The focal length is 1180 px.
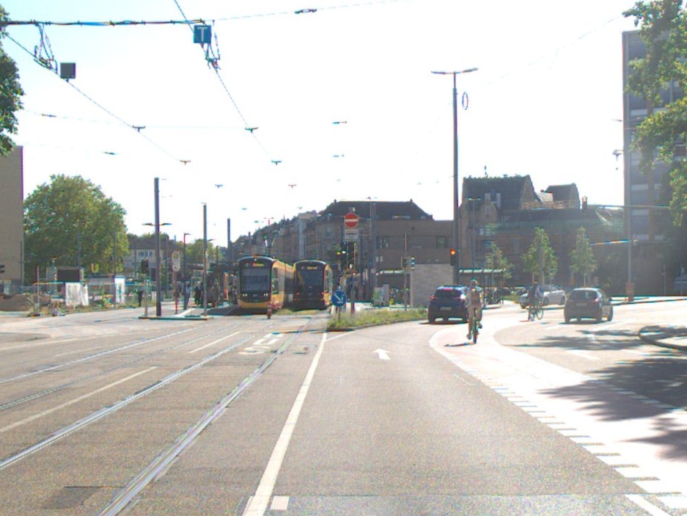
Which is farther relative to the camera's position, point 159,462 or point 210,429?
point 210,429

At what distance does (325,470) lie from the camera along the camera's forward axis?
10.3 meters

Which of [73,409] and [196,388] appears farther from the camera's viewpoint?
[196,388]

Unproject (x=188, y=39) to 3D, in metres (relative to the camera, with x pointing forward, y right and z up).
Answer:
(20.79, -2.66, 3.59)

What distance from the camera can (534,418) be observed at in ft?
47.8

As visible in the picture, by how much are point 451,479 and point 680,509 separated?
2.15 m

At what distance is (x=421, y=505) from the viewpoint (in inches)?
336

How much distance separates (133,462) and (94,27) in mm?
13029

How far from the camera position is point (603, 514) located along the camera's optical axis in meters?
8.05

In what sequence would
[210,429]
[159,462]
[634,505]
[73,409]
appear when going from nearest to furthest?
[634,505]
[159,462]
[210,429]
[73,409]

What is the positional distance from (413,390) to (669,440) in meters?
6.91

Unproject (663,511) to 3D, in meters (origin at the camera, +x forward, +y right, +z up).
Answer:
(8.18, 2.26, -1.71)

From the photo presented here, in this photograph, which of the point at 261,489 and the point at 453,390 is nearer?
the point at 261,489

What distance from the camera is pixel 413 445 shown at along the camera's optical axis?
11943 mm

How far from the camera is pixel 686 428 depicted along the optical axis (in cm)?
1311

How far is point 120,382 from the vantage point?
20.9m

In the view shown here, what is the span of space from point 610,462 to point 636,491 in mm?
1600

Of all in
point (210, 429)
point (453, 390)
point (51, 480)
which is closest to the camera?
point (51, 480)

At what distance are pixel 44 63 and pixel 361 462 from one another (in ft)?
44.7

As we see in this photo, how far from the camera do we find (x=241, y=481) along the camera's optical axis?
9742 millimetres

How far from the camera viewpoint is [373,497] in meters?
9.16

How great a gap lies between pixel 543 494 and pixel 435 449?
8.75 ft

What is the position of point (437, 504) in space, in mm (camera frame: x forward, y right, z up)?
(8631, 691, -1725)
